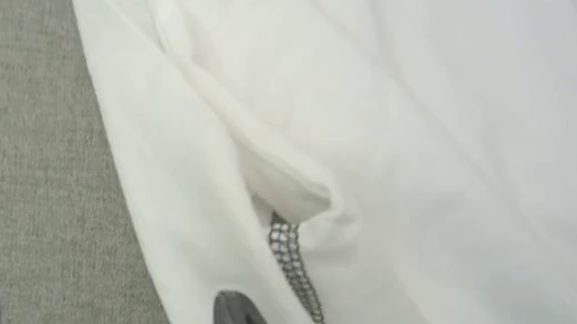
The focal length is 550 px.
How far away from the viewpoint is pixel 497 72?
0.251 meters

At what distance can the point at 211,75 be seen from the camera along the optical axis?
7.34 inches

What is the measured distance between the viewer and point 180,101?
0.175 metres

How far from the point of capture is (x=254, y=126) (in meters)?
0.183

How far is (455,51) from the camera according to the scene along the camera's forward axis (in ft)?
0.818

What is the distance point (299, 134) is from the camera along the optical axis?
191mm

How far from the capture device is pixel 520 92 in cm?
25.2

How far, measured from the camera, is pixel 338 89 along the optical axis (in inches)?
7.63

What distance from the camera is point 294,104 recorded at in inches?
7.43
